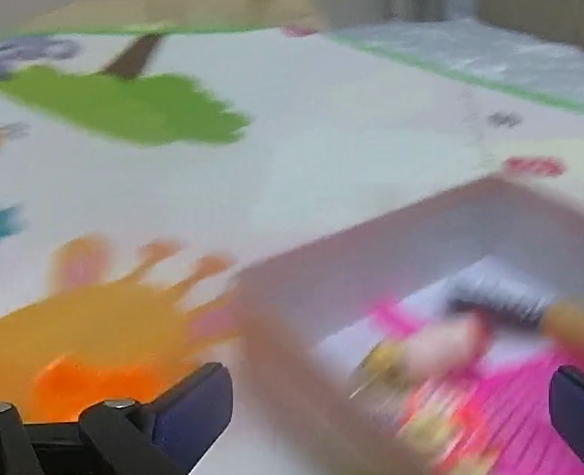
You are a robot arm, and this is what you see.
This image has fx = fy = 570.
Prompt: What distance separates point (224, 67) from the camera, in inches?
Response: Close to 25.9 inches.

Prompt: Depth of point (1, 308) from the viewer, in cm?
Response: Its depth is about 34.7 centimeters.

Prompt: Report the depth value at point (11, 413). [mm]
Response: The depth is 91 millimeters.

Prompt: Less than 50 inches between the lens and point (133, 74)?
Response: yes

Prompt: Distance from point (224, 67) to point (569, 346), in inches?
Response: It's about 21.1 inches.

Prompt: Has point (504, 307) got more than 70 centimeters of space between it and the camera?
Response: no

